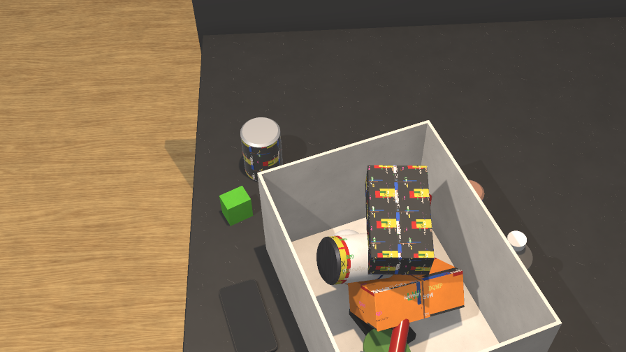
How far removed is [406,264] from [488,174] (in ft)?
1.38

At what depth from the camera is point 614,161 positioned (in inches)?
58.20

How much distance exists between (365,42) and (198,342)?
79.1 centimetres

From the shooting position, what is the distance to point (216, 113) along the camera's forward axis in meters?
1.57

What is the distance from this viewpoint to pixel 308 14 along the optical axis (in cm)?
169.2

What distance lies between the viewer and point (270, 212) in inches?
46.61

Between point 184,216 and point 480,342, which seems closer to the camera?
point 480,342

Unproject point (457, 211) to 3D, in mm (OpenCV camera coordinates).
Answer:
(237, 58, 1242)

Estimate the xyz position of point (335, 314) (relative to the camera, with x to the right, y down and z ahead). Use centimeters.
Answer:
(3.8, 23.4, 128.0)

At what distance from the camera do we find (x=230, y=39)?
5.627 ft

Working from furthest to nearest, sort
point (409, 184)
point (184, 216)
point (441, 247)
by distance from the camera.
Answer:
point (184, 216), point (441, 247), point (409, 184)

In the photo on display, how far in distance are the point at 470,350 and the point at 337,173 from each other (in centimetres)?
36.1

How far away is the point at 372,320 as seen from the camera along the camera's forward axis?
117.1 centimetres

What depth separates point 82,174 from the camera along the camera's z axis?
105.76 inches

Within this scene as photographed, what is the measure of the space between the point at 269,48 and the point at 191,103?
125.3cm

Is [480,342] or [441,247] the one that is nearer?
[480,342]

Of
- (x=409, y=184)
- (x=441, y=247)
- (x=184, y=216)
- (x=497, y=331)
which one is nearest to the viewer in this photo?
(x=409, y=184)

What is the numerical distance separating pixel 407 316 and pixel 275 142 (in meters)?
0.41

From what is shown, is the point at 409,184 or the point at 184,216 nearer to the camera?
the point at 409,184

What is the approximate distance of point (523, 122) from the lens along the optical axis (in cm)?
154.5

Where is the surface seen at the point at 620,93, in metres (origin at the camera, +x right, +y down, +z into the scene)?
(0.643, -0.172, 1.591)

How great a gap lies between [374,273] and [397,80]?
0.60m

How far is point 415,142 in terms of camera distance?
1283mm
